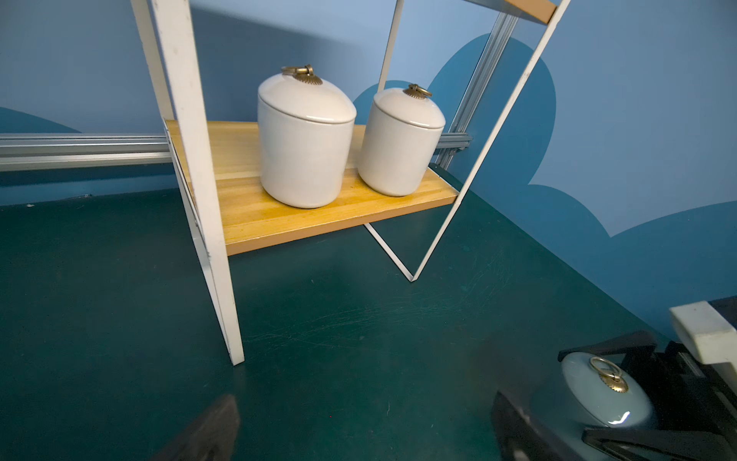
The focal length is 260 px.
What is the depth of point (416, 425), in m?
0.286
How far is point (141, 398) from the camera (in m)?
0.239
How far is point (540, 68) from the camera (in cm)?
60.6
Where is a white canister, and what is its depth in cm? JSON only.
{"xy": [305, 109], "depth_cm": 17.4}
